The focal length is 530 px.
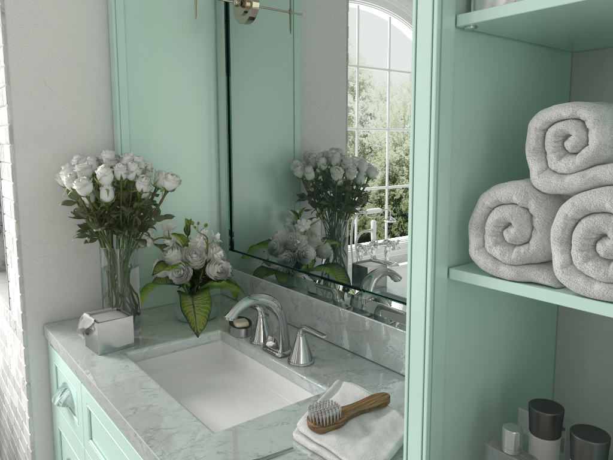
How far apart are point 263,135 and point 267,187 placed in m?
0.20

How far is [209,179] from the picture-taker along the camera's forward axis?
2268mm

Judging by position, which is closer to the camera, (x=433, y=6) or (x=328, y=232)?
(x=433, y=6)

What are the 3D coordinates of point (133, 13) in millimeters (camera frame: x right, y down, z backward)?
(-654, -735, -2008)

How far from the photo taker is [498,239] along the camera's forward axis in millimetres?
819

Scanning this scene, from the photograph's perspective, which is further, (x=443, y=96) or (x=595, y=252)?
(x=443, y=96)

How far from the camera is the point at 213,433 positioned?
4.02 feet

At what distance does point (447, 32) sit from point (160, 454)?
102 centimetres

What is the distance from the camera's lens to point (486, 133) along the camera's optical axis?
3.08 feet

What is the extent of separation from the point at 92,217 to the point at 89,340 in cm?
40

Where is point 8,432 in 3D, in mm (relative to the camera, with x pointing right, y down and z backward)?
(-1356, 1024, -2415)

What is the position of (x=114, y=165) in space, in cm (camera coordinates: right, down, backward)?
(-64, -14, -177)

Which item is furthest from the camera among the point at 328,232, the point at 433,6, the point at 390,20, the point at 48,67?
the point at 48,67

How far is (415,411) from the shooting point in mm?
928

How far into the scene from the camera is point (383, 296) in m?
1.58

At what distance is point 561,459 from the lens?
16.1 feet

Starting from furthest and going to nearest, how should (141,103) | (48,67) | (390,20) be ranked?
1. (141,103)
2. (48,67)
3. (390,20)

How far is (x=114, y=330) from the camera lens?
170 cm

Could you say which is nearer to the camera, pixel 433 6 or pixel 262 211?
pixel 433 6

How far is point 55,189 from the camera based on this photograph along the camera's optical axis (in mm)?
1950

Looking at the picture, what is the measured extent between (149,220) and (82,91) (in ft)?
1.92

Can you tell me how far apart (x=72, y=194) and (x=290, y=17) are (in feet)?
3.18

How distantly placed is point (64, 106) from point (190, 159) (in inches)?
20.1
